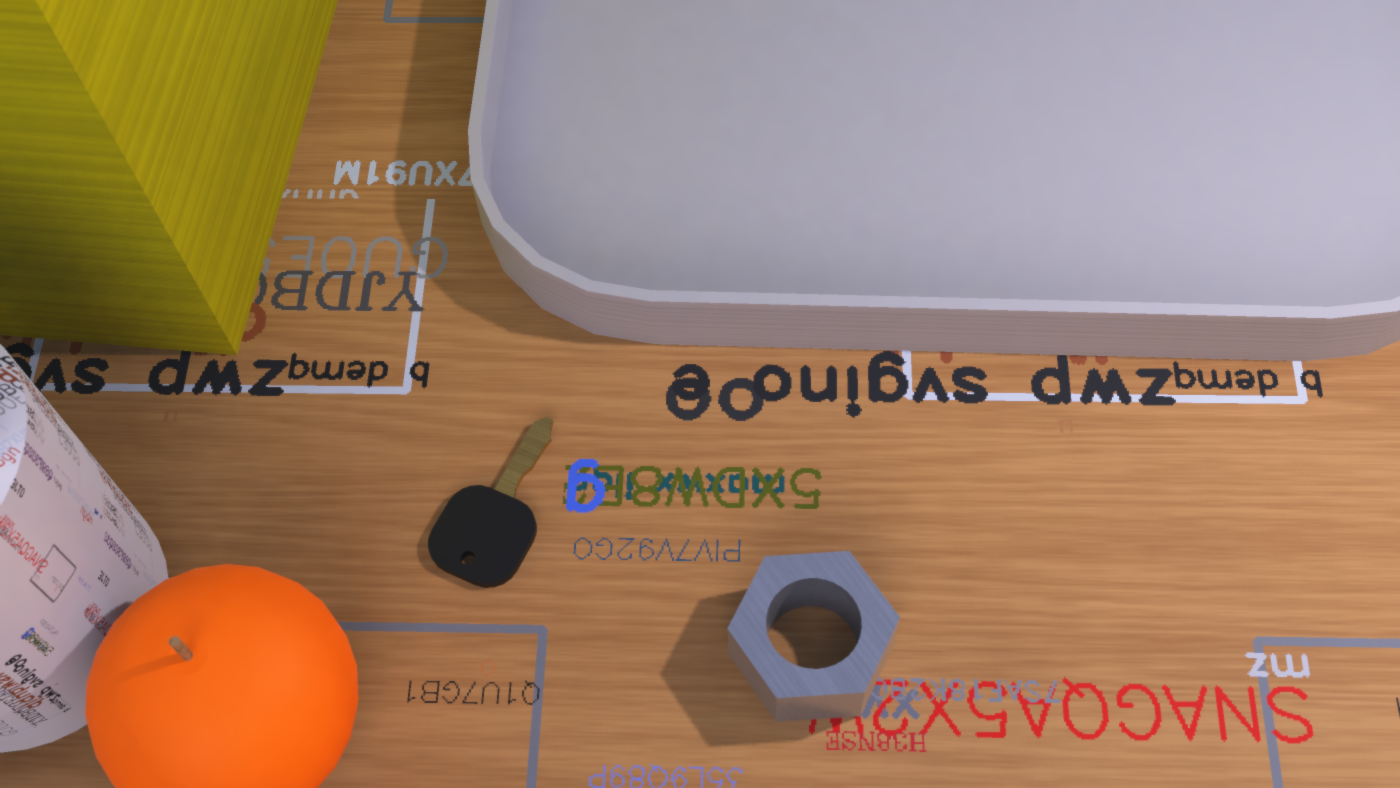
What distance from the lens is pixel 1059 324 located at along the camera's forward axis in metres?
0.457

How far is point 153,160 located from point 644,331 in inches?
5.65

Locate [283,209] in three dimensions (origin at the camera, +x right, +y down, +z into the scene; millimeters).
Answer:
(-130, -58, 505)

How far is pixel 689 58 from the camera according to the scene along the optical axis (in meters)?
0.525

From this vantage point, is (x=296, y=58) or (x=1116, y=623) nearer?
(x=1116, y=623)

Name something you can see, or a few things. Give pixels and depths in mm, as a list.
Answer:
- key [490, 521]: 449 mm

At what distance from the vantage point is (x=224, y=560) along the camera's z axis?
0.449m

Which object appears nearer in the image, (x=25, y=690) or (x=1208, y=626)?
(x=25, y=690)

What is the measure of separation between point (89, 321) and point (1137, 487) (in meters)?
0.305

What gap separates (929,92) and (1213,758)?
0.223m

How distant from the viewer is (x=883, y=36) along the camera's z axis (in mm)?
527

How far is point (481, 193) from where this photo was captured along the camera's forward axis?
47.6cm

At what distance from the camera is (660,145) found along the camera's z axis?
0.509 metres

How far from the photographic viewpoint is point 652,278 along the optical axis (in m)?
0.485

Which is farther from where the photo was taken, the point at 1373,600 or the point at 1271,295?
the point at 1271,295

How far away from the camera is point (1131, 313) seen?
0.450 meters

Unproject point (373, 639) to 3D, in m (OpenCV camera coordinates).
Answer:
(-0.088, 0.066, 0.437)

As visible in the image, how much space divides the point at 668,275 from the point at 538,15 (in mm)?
112
